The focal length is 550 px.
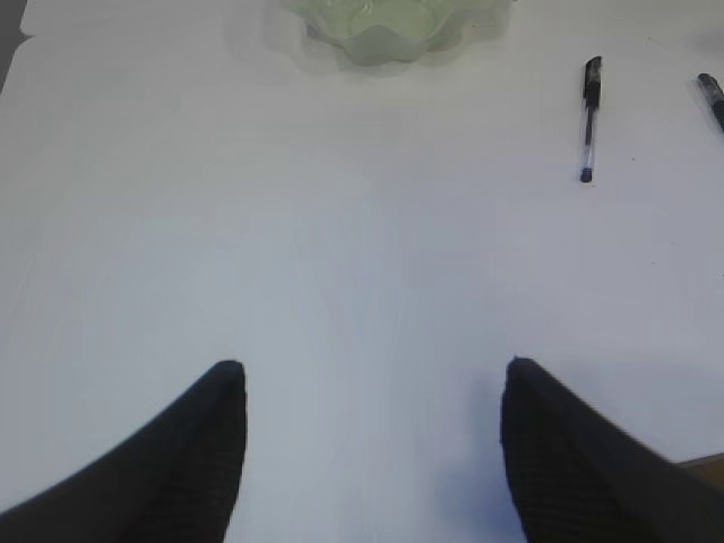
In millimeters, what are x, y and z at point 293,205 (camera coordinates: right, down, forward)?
(-56, -38, 450)

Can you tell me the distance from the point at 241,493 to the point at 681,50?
0.523 metres

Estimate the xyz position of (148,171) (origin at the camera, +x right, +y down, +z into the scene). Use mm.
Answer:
(-188, -71, 490)

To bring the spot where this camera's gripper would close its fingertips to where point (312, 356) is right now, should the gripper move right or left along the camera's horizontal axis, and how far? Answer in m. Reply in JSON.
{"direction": "left", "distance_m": 0.036}

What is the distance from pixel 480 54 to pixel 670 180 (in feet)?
0.704

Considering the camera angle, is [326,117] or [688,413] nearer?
[688,413]

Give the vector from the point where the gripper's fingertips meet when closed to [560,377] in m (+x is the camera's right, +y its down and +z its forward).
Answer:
(0.119, 0.045, 0.223)

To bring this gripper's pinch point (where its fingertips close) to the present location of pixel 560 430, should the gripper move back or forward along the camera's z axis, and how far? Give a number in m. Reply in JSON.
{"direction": "back", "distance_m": 0.033}

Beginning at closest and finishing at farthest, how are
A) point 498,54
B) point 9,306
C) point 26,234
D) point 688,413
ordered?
point 688,413, point 9,306, point 26,234, point 498,54

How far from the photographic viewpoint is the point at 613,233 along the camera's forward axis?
40.3 cm

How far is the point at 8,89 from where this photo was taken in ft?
1.908

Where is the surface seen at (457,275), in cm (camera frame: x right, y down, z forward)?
(6.7, 1.6, 39.5)

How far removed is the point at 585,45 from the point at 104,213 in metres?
0.461

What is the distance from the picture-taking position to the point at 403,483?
1.037ft

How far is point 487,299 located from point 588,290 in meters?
0.068

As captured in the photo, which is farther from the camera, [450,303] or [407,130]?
[407,130]

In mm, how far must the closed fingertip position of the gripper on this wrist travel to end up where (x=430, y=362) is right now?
243

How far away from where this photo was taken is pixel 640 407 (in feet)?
1.077

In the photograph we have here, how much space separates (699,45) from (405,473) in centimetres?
47.0

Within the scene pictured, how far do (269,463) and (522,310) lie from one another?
0.616 feet

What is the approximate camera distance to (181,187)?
0.475 m

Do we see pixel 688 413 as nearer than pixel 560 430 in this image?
No

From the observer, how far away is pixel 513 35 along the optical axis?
1.816ft

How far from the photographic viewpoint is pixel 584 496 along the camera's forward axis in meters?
0.079

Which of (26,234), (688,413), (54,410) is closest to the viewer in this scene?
(688,413)

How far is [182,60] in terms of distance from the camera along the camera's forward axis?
1.918 feet

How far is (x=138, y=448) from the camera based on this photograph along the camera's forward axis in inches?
3.29
